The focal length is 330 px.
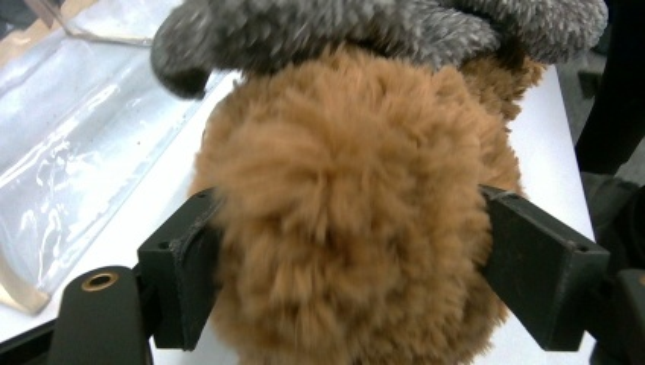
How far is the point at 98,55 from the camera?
32.4cm

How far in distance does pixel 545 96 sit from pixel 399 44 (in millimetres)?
220

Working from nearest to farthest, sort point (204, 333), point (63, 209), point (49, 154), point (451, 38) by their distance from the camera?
1. point (451, 38)
2. point (204, 333)
3. point (63, 209)
4. point (49, 154)

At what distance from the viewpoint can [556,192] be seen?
0.208m

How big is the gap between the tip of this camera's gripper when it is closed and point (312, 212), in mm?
45

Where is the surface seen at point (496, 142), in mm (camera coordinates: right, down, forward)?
(54, -13, 102)

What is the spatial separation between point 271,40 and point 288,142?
0.045 metres

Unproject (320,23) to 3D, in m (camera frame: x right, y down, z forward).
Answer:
(-0.001, -0.050, 0.103)

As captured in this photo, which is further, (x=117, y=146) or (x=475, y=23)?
(x=117, y=146)

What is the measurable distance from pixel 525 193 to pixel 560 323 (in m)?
0.164

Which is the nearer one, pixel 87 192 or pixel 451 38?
pixel 451 38

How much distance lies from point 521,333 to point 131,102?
318 mm

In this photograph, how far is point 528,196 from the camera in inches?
8.15

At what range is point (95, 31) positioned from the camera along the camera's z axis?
34.3 cm

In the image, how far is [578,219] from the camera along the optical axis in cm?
19.6

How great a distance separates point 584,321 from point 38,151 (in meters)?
0.332

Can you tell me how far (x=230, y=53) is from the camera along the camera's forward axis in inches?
4.07

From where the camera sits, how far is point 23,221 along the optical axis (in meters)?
0.214

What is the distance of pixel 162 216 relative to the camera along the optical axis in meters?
0.211

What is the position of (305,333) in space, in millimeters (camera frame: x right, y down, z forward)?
(-4, 33, 72)

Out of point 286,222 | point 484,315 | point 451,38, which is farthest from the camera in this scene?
point 451,38

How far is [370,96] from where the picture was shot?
84 mm

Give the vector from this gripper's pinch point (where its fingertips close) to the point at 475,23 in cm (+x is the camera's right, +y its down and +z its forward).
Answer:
(4.8, -6.8, 1.1)

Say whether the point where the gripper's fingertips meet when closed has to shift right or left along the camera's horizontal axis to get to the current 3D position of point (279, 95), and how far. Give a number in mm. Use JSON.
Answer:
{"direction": "left", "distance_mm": 21}

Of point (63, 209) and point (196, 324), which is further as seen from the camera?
point (63, 209)

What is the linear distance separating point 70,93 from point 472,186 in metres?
0.342

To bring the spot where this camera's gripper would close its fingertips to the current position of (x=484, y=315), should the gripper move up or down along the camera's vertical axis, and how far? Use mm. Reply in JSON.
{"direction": "down", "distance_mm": 30}
